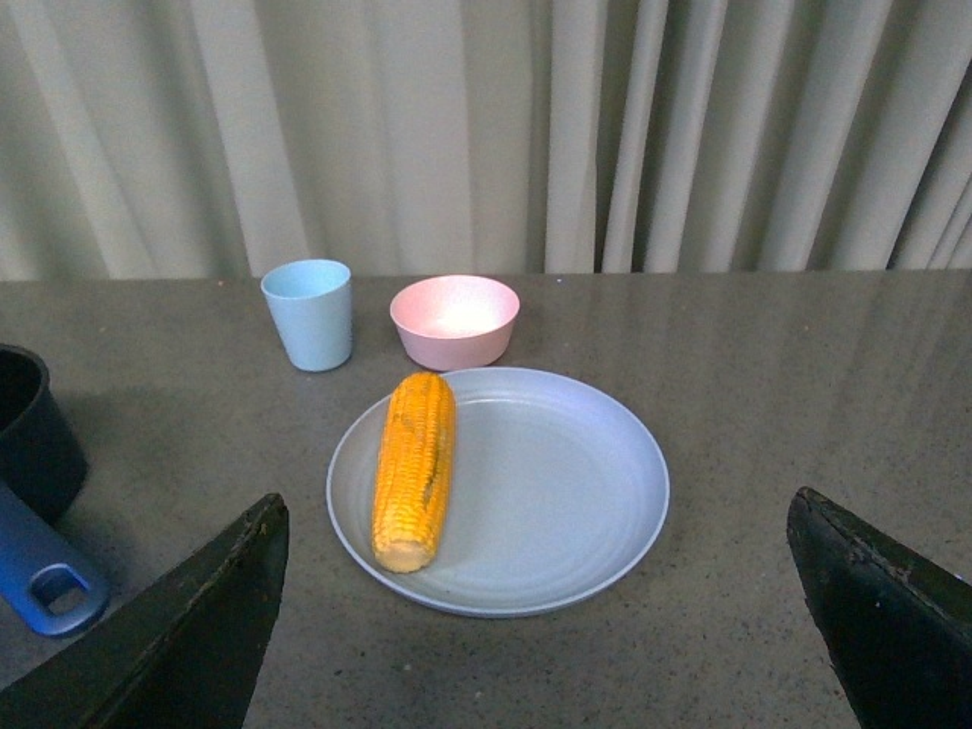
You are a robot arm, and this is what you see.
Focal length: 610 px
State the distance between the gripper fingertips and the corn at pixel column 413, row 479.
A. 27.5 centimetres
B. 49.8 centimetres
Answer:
A.
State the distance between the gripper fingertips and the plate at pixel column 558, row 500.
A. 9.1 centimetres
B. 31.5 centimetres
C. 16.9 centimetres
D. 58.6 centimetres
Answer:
B.
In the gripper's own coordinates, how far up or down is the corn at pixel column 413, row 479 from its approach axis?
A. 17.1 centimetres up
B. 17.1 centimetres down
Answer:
B.
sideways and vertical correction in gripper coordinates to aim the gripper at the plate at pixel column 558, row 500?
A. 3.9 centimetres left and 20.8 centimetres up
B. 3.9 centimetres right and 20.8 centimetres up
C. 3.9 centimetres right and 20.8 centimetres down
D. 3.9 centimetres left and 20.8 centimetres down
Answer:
C.
